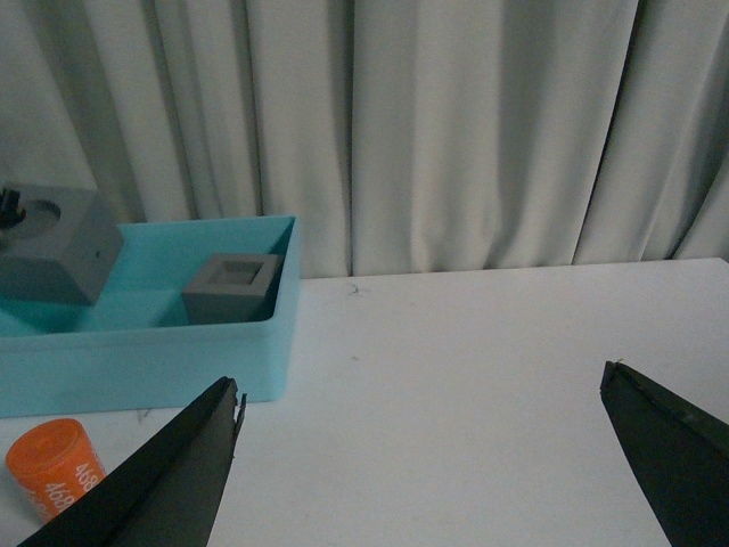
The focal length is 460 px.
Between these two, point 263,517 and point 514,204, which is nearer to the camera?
point 263,517

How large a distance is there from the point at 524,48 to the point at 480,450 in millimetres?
424

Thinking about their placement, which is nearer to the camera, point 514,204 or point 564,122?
point 564,122

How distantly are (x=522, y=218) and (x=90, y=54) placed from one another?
1.791 ft

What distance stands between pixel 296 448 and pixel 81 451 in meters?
0.167

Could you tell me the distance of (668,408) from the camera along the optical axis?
8.1 cm

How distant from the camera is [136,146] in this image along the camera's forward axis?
1.717 ft

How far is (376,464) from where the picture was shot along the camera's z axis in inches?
15.30

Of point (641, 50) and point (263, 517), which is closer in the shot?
point (263, 517)

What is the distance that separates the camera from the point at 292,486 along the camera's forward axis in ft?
1.221

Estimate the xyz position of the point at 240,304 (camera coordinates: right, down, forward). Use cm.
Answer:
(-12.8, 2.7, 46.9)

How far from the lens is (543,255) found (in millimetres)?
653

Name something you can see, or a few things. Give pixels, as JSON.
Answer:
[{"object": "box", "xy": [137, 352]}]

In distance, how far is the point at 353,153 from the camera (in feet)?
1.785

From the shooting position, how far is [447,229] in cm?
62.2

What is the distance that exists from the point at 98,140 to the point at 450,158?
0.428 m

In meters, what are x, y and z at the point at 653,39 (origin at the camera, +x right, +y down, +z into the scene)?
(0.311, -0.259, 0.485)

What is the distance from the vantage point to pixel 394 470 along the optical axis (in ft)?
1.259
